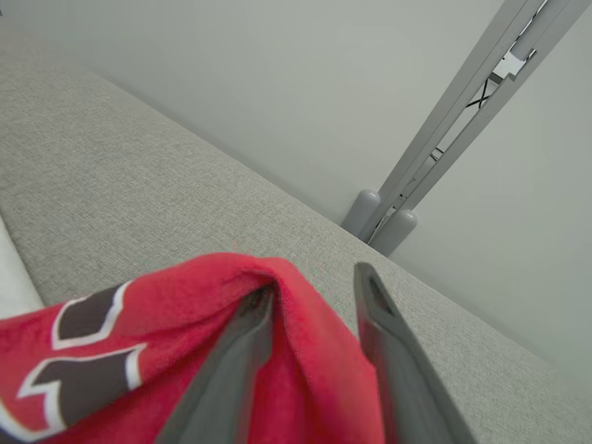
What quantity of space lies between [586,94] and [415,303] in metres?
0.32

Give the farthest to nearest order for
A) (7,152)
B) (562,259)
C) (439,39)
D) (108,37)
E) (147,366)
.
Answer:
1. (108,37)
2. (562,259)
3. (439,39)
4. (7,152)
5. (147,366)

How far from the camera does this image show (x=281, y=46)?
0.45 metres

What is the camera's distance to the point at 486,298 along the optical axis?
0.51m

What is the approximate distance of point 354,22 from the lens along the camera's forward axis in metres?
0.39

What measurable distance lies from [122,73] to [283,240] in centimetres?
59.2

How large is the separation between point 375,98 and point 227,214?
29.6 centimetres

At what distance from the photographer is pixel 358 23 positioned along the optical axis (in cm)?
39.0

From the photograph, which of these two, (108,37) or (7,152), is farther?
(108,37)

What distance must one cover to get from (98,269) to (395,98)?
395 mm

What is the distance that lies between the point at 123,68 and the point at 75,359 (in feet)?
2.21

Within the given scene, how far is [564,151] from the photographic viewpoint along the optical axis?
353 mm

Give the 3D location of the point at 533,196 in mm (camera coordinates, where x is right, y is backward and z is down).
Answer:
(325, -395, -36)

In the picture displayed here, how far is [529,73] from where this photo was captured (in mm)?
337

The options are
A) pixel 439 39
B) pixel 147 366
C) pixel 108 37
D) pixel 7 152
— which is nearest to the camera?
pixel 147 366

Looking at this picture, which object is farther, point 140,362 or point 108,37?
point 108,37

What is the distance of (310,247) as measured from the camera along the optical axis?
0.807ft

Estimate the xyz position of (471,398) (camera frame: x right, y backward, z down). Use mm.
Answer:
(120, -189, 120)

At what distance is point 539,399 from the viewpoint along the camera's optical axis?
0.21 metres

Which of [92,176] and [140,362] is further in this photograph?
[92,176]

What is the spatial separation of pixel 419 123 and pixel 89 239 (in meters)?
0.40

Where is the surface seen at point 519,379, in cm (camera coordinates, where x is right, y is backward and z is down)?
(17.7, -21.7, 12.4)

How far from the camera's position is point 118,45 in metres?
0.59
